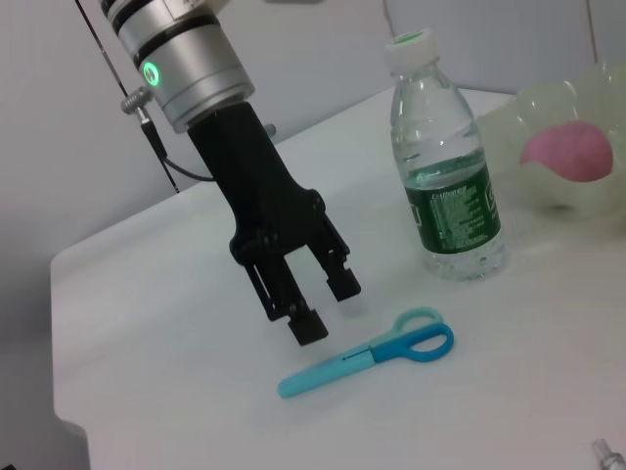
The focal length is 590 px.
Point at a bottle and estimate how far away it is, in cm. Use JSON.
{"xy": [435, 137], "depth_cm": 39.1}
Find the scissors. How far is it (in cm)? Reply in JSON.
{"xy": [394, 345], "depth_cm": 39.7}
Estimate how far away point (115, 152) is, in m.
0.856
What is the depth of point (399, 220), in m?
0.563
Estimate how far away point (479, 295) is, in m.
0.425
